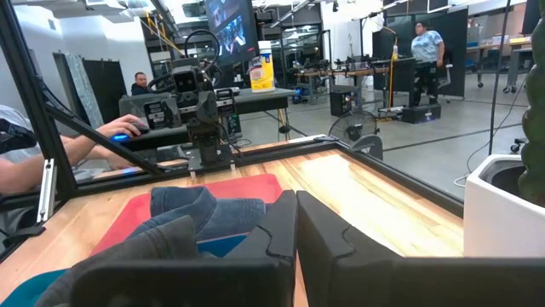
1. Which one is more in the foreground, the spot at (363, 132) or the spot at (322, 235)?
The spot at (322, 235)
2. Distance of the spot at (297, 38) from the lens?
~507.1 cm
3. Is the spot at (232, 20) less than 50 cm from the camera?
No
